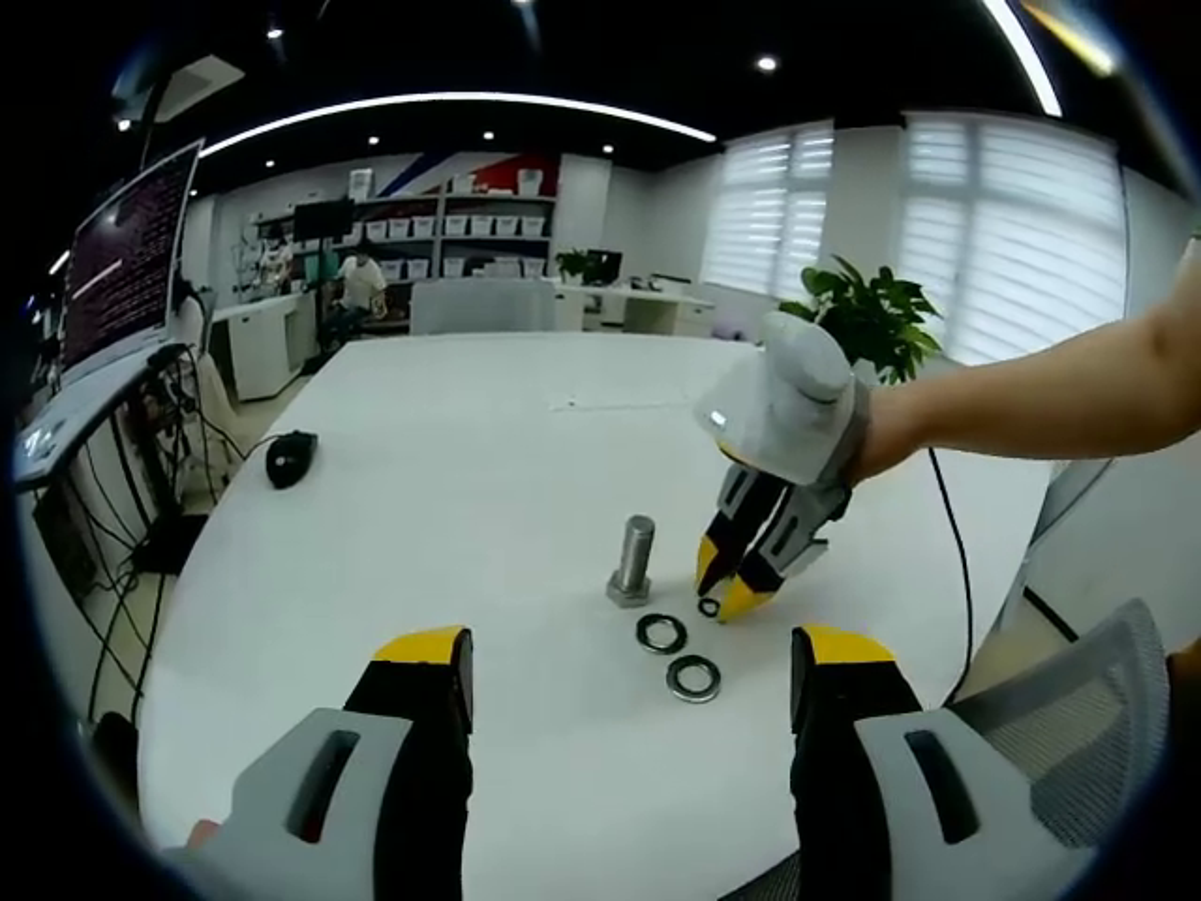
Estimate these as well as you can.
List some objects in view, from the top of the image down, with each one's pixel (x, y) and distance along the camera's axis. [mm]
1. white storage bin: [530, 181], 4366 mm
2. white window blind: [768, 213], 3227 mm
3. white storage bin: [532, 226], 4529 mm
4. white storage bin: [417, 269], 4218 mm
5. green potted plant: [881, 320], 723 mm
6. black computer mouse: [289, 457], 328 mm
7. silver metal bolt: [629, 586], 267 mm

